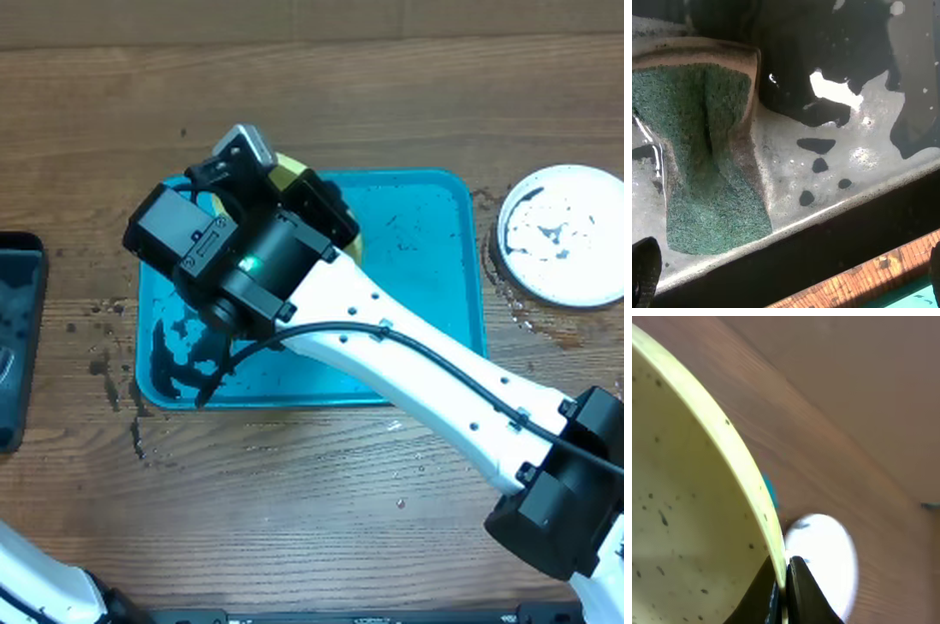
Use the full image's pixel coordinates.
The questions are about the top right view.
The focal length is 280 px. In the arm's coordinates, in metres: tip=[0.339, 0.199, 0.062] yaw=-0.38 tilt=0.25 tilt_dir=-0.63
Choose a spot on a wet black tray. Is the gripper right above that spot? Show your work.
Wet black tray: at (931, 171)
Going straight down, the gripper lands at: (765, 160)
Offset right in the picture ≈ 0.108 m
Offset up in the picture ≈ -0.022 m
Picture right, in the arm's axes = (cos(yaw), sin(yaw)) = (cos(-0.38), sin(-0.38)) = (0.929, -0.371)
Picture up, in the arm's axes = (-sin(yaw), cos(yaw)) = (0.371, 0.929)
Move = offset right · picture right + offset up · picture up = 0.108 · (0.929, -0.371) + (-0.022) · (0.371, 0.929) = (0.092, -0.061) m
New position = tip + move = (0.339, 0.199) + (0.092, -0.061) = (0.431, 0.138) m
Distance to move = √(0.092² + (-0.061)²) = 0.110 m
Lined up (within 0.02 m)? 0.110 ≥ 0.02, so no
